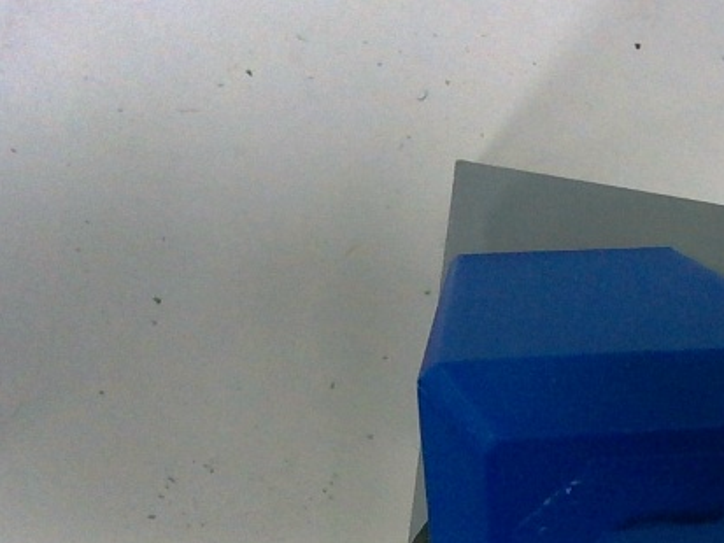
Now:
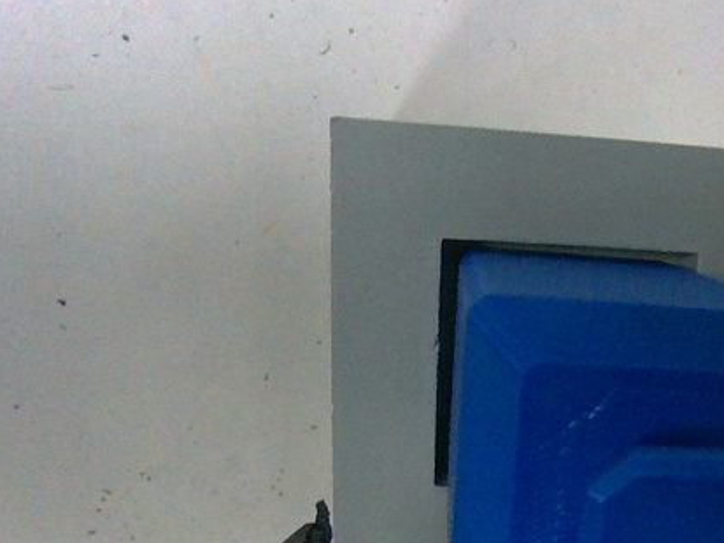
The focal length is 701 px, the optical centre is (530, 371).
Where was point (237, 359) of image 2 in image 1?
[308, 367]
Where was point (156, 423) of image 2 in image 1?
[227, 419]
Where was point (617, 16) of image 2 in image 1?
[684, 91]
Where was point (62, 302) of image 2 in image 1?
[157, 300]
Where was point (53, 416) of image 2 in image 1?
[133, 404]
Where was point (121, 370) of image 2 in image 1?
[201, 367]
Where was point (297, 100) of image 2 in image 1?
[392, 139]
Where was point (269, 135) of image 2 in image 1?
[363, 167]
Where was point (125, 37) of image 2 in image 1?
[248, 72]
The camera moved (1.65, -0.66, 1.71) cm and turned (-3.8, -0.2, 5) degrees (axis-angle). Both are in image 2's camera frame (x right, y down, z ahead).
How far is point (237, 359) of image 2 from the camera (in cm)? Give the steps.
Match in image 1: (308, 367)
Lens distortion: small
With the camera's turn undone = (308, 367) rotated by (3.8, 0.2, -5) degrees = (309, 340)
Disparity in x = 309 - 237 = 72 px
Pixels from centre = 309 - 530 = -221 px
Depth = (focal length * move right - pixels from centre * move ahead) / disparity = (701 * 1.65 - (-221) * 1.71) / 72 = (1156.65 - (-377.91)) / 72 = 1534.56 / 72 = 21.3 cm
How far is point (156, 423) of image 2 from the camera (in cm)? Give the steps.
Match in image 1: (227, 419)
Lens distortion: small
With the camera's turn undone = (227, 419) rotated by (3.8, 0.2, -5) degrees = (234, 398)
Disparity in x = 234 - 156 = 78 px
Pixels from centre = 234 - 530 = -296 px
Depth = (focal length * move right - pixels from centre * move ahead) / disparity = (701 * 1.65 - (-296) * 1.71) / 78 = (1156.65 - (-506.16)) / 78 = 1662.81 / 78 = 21.3 cm
